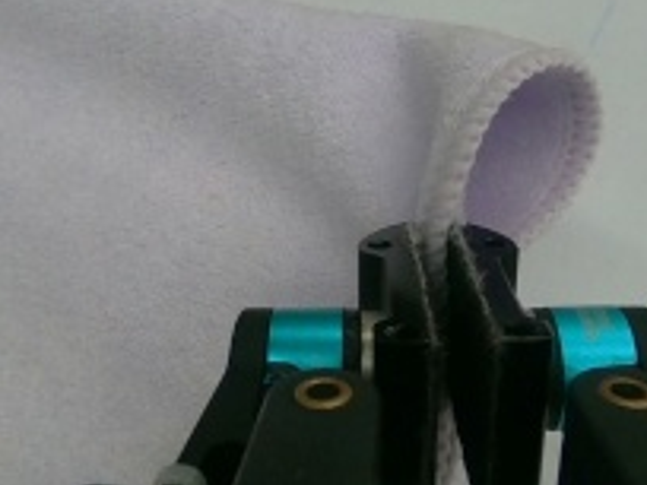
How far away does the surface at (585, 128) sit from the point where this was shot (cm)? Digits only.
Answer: 15.0
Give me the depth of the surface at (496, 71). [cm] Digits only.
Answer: 12.1
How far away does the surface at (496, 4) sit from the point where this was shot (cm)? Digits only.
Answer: 22.8
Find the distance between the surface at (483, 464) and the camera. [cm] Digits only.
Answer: 8.0
